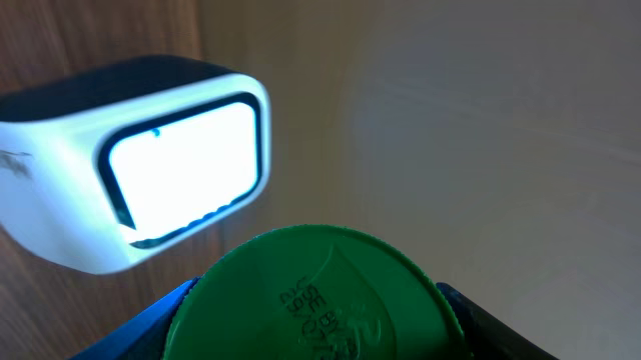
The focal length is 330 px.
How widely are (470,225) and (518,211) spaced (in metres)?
0.032

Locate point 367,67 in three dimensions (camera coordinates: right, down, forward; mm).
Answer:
(31, -71, 204)

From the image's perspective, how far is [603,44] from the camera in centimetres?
15.1

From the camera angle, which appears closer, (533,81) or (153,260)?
(533,81)

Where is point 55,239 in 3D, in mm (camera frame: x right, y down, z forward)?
(-121, 28, 149)

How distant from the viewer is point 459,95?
0.621 feet

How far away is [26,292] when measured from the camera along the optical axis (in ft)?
0.614

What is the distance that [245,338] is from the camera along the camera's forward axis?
0.068 m

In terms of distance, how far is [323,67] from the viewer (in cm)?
21.7

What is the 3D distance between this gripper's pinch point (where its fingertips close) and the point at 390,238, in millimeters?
183

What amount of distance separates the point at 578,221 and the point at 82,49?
29.8 cm

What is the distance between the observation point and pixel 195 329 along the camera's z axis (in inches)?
2.68

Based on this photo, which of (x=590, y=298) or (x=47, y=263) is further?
(x=590, y=298)

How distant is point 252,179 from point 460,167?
0.134 metres

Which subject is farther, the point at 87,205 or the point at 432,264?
the point at 432,264

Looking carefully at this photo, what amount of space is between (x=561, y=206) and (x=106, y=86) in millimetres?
253

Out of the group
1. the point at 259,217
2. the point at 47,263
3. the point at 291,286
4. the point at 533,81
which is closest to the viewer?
the point at 291,286

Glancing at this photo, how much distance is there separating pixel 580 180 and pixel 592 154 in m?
0.017

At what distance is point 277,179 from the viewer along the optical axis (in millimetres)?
288

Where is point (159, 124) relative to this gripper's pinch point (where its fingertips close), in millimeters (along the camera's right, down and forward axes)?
(-69, -59, 48)

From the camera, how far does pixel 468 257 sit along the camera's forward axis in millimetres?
242

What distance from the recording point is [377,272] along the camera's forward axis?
0.075 meters

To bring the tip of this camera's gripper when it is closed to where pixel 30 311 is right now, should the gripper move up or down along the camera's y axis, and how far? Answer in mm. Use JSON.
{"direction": "down", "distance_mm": 45}

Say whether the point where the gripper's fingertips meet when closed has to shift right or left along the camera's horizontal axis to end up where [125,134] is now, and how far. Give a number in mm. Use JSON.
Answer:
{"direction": "left", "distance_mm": 79}

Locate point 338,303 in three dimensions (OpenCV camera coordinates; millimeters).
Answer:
(5, 28, 72)

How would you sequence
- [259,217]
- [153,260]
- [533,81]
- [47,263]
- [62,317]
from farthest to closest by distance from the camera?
[259,217]
[153,260]
[62,317]
[47,263]
[533,81]

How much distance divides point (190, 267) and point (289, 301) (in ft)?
0.978
